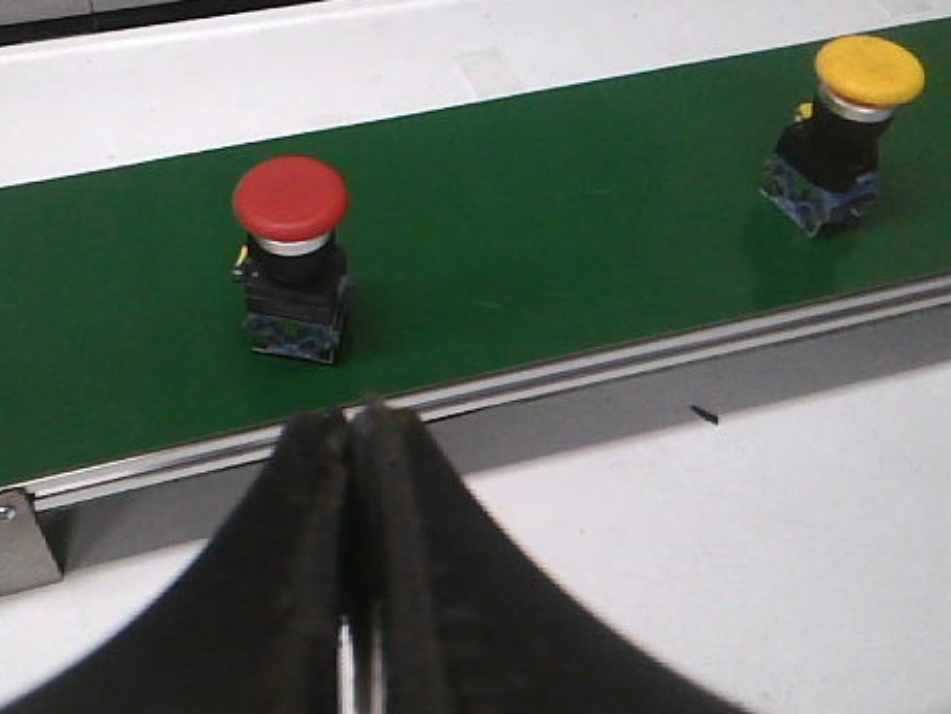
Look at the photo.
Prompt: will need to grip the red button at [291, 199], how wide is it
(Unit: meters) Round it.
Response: 0.04 m

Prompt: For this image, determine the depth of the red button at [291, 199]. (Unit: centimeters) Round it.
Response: 33 cm

